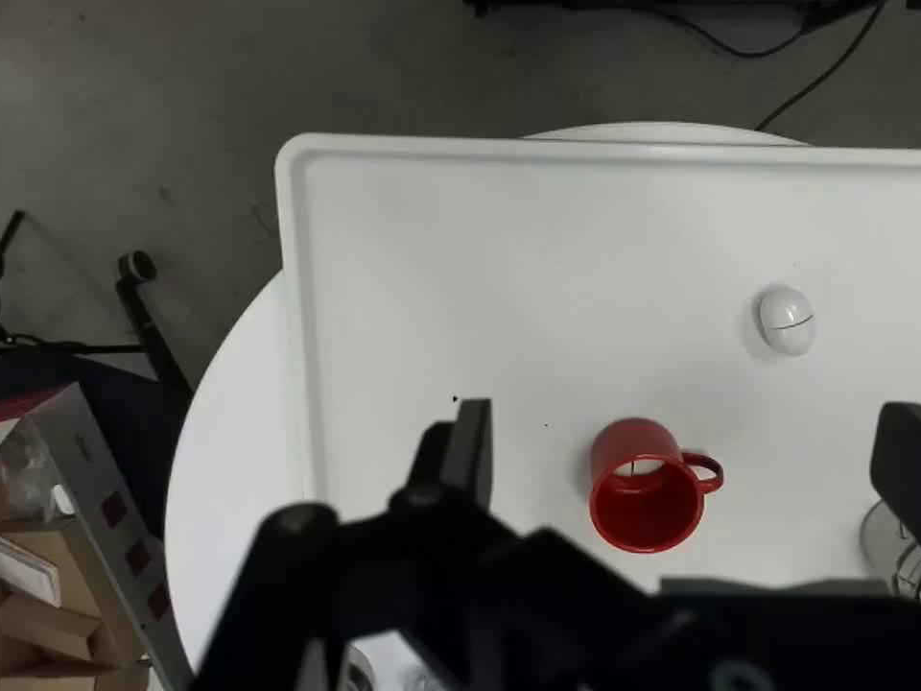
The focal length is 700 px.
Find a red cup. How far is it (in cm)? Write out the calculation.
Pixel: (639, 442)
Opposite edges: (590, 453), (697, 526)
Size in the image = sqrt((697 - 590)^2 + (526 - 453)^2) = 130 px
Real size ≈ 11.1 cm
Depth = focal length * real size / size in the image = 700 * 11.1 / 130 = 59.8 cm
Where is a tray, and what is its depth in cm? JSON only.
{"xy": [686, 418], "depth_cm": 62.9}
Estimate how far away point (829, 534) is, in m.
0.670
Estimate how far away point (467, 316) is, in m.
0.608
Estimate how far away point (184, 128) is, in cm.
146.0
